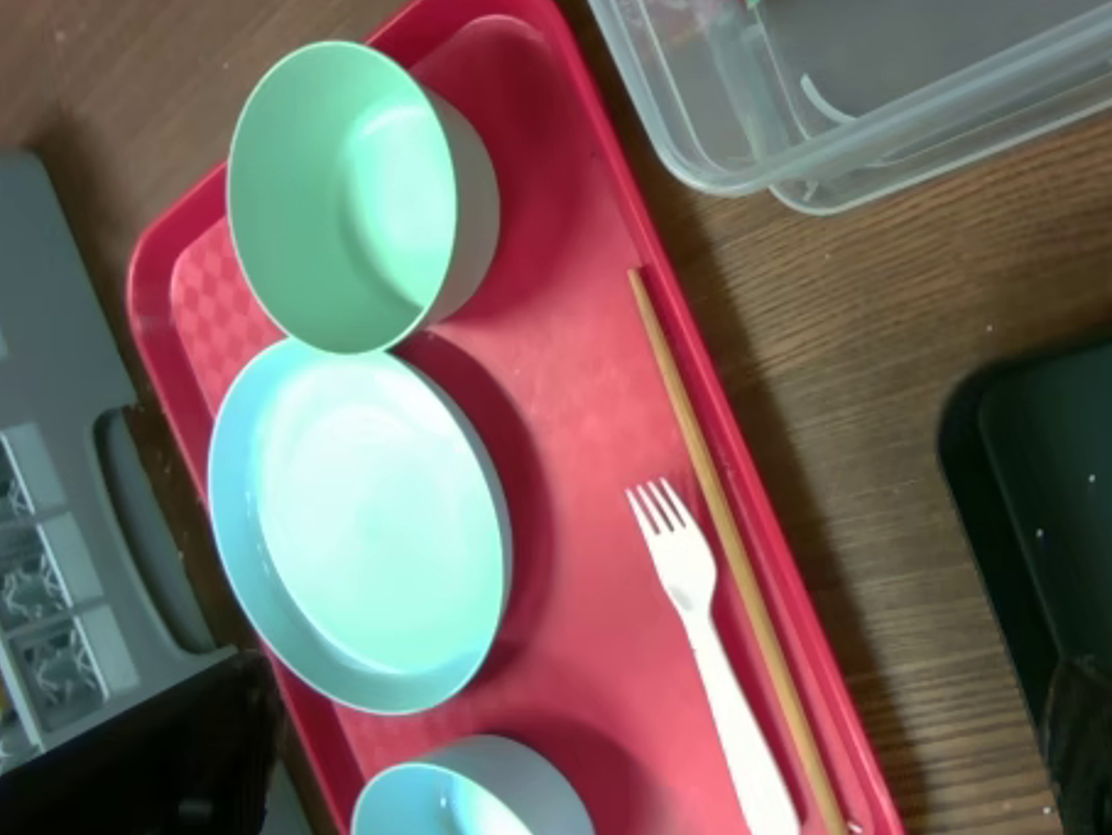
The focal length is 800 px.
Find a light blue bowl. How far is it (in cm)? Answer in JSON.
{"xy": [518, 799], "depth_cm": 33.5}
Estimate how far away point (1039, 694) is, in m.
0.263
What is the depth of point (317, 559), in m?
0.404
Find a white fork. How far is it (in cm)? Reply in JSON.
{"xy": [677, 542], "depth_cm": 31.2}
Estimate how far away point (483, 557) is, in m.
0.355
